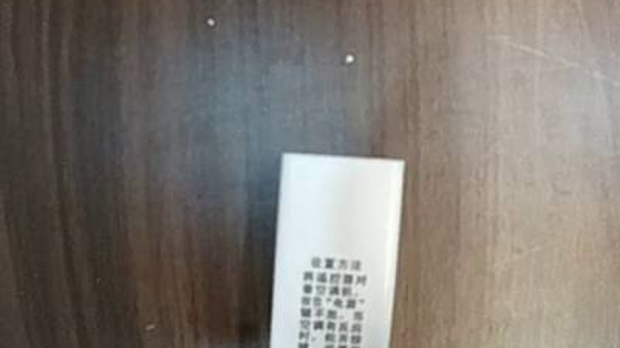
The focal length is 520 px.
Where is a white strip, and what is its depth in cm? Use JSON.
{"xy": [339, 201], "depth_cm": 11.9}
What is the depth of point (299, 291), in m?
0.117
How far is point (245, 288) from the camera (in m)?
0.143
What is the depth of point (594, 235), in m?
0.139
